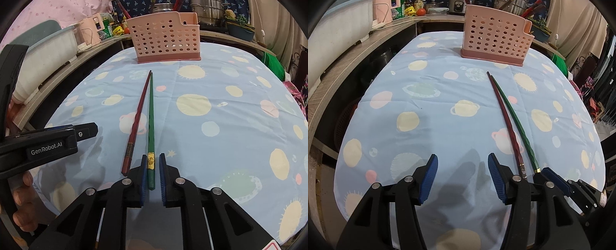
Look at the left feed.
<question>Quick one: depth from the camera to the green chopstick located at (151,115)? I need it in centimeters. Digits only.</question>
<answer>16.9</answer>
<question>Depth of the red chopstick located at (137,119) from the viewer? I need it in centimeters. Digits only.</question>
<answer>16.8</answer>
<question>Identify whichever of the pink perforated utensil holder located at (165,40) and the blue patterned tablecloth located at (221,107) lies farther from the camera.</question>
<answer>pink perforated utensil holder</answer>
